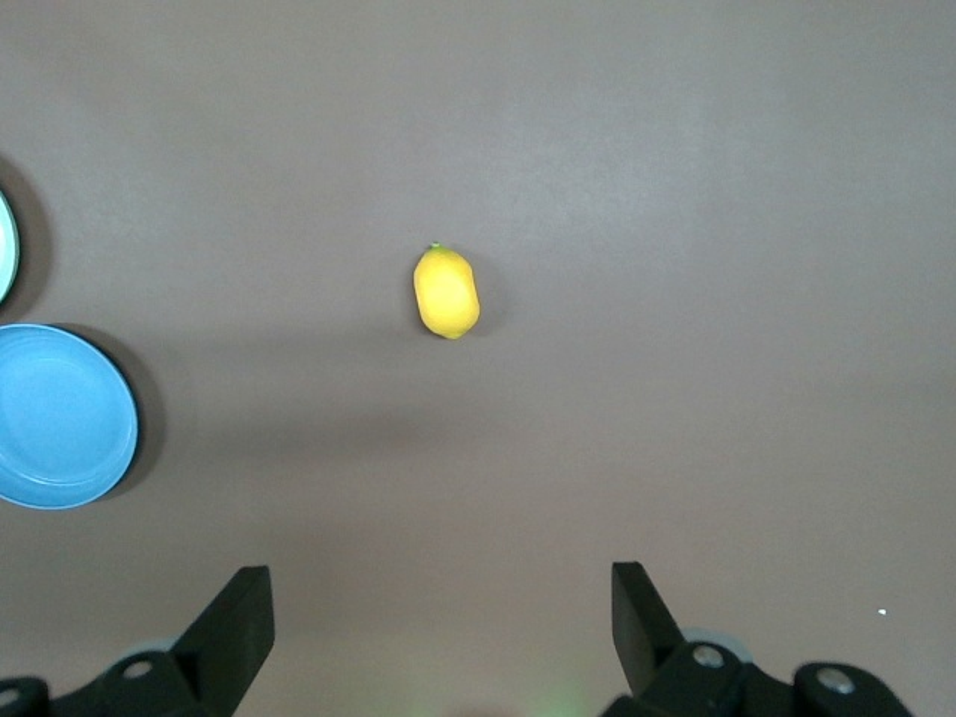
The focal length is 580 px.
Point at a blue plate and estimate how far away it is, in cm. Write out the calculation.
Pixel: (67, 407)
Edge pixels: (68, 333), (68, 507)
Apparent size = 507 - 333 = 174 px
Real size: about 18.6 cm
Distance from the camera = focal length * real size / apparent size = 580 * 18.6 / 174 = 62.0 cm
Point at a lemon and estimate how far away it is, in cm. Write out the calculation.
Pixel: (445, 292)
Edge pixels: (436, 244), (455, 338)
Apparent size = sqrt((455 - 436)^2 + (338 - 244)^2) = 96 px
Real size: about 9.0 cm
Distance from the camera = focal length * real size / apparent size = 580 * 9.0 / 96 = 54.4 cm
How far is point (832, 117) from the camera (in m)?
0.554
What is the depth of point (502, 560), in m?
0.647
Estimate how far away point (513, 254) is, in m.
0.580
